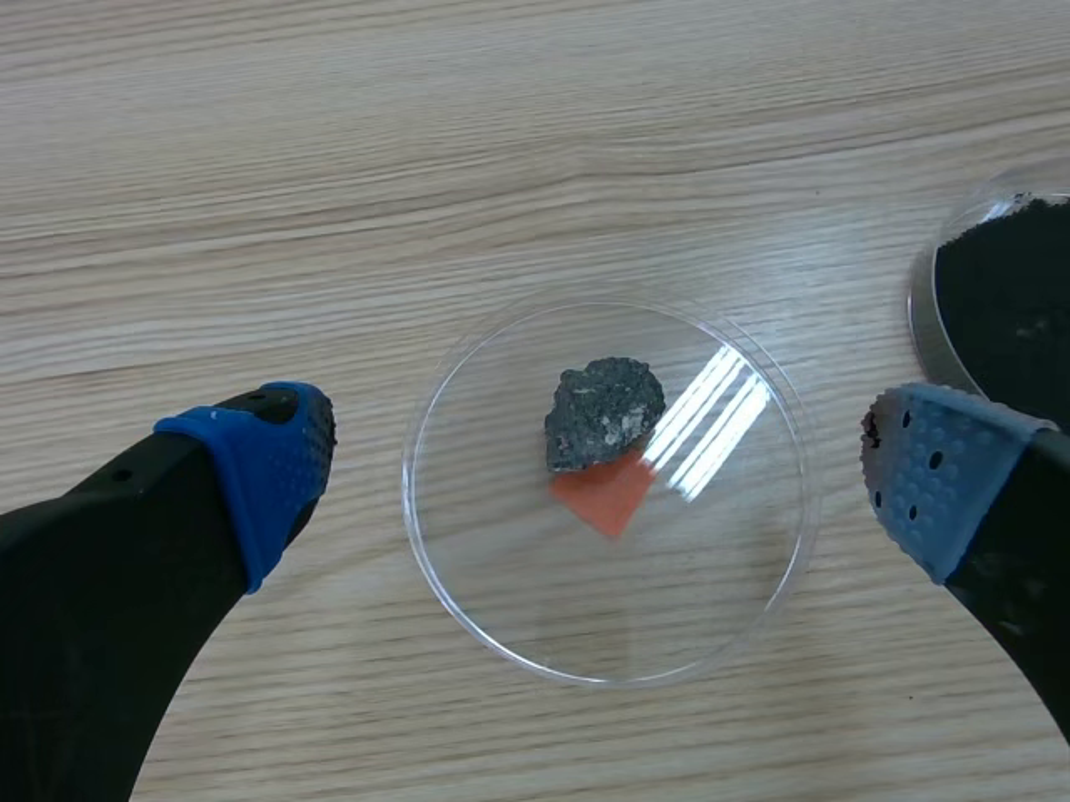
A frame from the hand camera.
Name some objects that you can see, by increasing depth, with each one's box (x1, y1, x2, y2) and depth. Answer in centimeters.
- dark grey rock: [545, 358, 665, 473]; 13.4 cm
- clear petri dish: [403, 291, 819, 687]; 14.7 cm
- orange paper piece: [550, 449, 655, 540]; 15.0 cm
- black powder: [935, 200, 1070, 431]; 16.4 cm
- clear petri dish: [908, 159, 1070, 419]; 17.7 cm

